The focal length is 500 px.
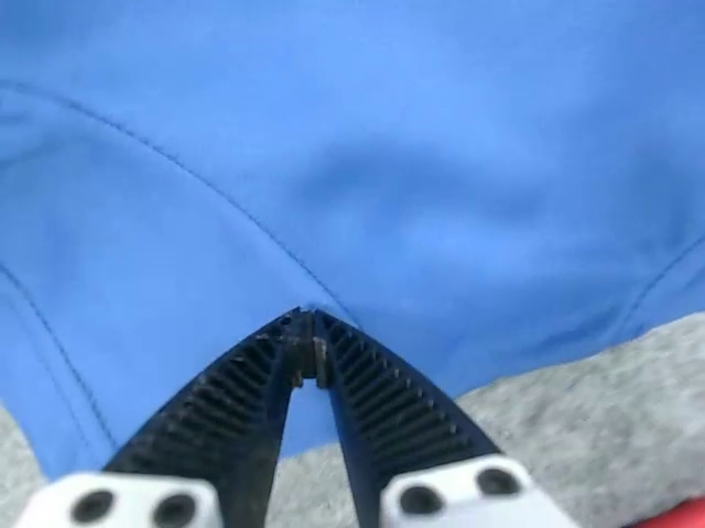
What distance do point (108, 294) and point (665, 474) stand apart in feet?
0.629

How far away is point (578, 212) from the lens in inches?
5.22

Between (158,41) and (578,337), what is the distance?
134 mm

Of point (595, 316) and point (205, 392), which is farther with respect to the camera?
point (595, 316)

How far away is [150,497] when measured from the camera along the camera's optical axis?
2.85 inches

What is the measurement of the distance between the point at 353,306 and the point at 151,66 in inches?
3.08

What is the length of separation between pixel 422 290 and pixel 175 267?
0.067 metres

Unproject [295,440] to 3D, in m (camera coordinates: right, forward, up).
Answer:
(-0.016, 0.157, -0.058)

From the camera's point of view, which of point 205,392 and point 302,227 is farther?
point 302,227

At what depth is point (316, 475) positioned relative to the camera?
0.543 feet

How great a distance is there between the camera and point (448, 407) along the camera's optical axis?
0.095 m

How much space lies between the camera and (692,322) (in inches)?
5.99

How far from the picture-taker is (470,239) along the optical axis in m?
0.133

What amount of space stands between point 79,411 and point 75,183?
67 millimetres

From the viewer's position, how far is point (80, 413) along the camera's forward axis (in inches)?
5.72

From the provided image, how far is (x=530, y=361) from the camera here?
145 millimetres

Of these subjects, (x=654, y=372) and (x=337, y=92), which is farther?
(x=654, y=372)

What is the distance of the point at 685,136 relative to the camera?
126 millimetres

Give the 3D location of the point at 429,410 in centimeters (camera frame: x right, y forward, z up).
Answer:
(1.6, 9.5, -2.9)

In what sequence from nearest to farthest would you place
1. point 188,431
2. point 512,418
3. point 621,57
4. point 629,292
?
1. point 188,431
2. point 621,57
3. point 629,292
4. point 512,418

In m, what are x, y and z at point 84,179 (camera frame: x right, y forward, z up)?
(-0.066, 0.126, 0.019)

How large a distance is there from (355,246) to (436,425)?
56 mm

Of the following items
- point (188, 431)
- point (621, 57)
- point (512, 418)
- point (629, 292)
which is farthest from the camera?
point (512, 418)
